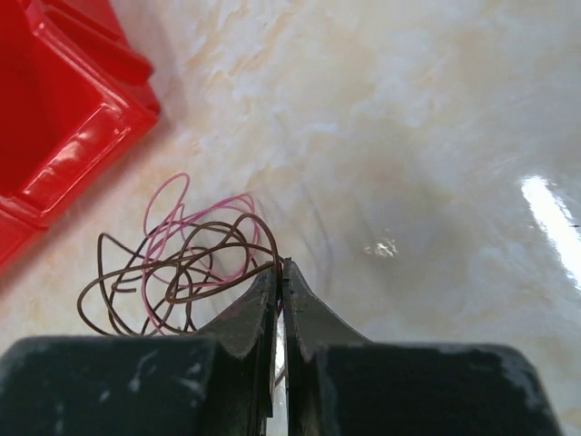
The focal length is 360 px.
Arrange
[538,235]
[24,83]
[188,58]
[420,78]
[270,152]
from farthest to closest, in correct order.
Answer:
[24,83]
[188,58]
[270,152]
[420,78]
[538,235]

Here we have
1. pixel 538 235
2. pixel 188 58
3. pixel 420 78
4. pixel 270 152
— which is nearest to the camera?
pixel 538 235

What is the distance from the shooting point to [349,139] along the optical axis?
179 millimetres

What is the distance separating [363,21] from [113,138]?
15.3 cm

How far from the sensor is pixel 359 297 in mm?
175

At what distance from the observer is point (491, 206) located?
15.1 centimetres

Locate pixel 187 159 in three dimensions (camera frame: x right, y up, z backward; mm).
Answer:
(-65, 39, -225)

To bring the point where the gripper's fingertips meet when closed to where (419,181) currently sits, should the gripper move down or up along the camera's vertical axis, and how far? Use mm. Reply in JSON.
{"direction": "up", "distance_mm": 39}

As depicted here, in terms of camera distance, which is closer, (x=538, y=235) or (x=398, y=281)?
(x=538, y=235)

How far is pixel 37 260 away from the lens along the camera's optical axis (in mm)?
292

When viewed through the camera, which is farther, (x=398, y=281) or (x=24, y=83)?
(x=24, y=83)

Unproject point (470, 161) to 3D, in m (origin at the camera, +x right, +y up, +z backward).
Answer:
(0.079, 0.026, -0.155)

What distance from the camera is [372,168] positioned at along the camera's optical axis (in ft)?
0.569

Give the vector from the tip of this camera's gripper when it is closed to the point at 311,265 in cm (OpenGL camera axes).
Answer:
(1.5, -0.3, -3.7)

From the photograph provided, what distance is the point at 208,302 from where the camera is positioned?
21.4 cm

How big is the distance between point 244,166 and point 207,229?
4.5 cm

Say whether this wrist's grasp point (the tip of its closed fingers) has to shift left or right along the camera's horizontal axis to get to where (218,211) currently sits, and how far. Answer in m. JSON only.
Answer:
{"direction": "left", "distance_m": 0.039}

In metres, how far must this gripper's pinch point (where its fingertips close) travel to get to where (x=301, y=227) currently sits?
0.044

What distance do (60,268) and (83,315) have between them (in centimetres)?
4.5

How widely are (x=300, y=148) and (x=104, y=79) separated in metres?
0.108

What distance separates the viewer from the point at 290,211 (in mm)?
192

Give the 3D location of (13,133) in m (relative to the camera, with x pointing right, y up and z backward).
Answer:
(-0.200, 0.064, -0.254)

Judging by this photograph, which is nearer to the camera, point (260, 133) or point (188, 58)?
point (260, 133)

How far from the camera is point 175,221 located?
0.227 meters

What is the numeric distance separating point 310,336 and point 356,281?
0.343 ft

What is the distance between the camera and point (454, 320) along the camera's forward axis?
0.511ft

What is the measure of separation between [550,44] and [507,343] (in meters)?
0.124
